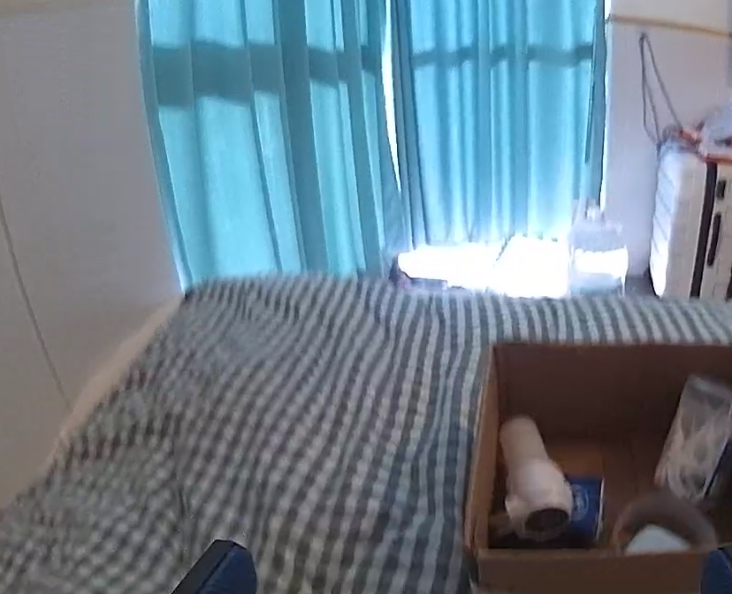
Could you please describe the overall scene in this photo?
The photo shows a room with a checked cloth spread over a wide surface that looks like a bed, and an open container of assorted items resting on it. Behind it, bright light comes in around drawn curtains, with a pale wall on the left and a white ridged object on the right.
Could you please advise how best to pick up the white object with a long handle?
Grip it around its handle.
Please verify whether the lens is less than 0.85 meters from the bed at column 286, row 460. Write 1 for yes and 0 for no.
1
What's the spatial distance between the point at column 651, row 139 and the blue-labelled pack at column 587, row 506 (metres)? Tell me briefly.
About 2.118 meters apart.
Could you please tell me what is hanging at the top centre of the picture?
Those are teal-blue curtains.
